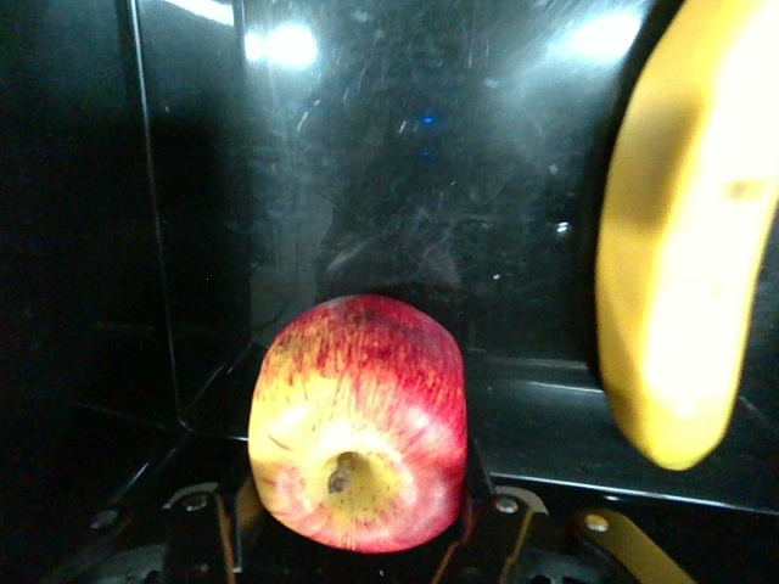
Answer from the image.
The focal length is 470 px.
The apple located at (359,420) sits 119 mm from the camera.
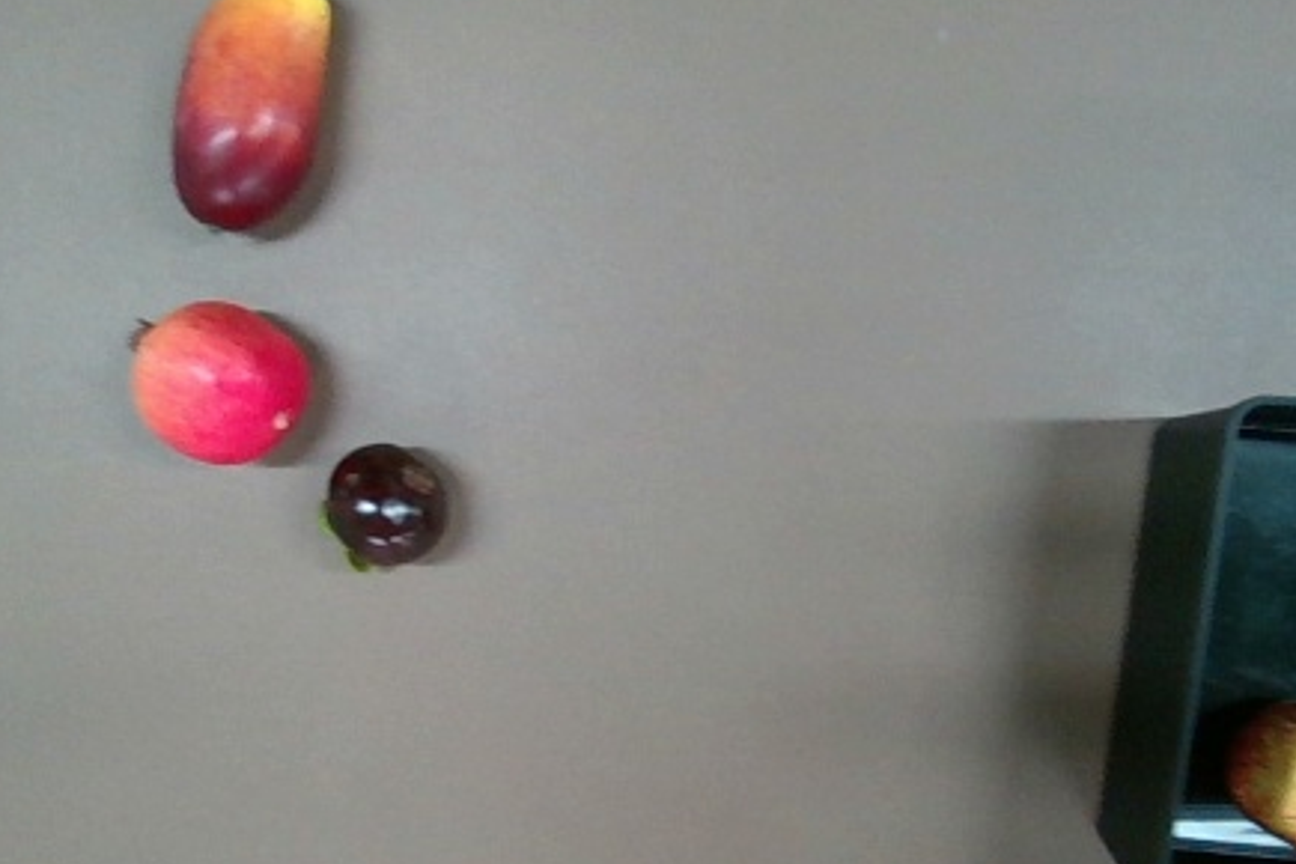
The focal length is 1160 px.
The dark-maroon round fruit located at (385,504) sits 552 mm from the camera.
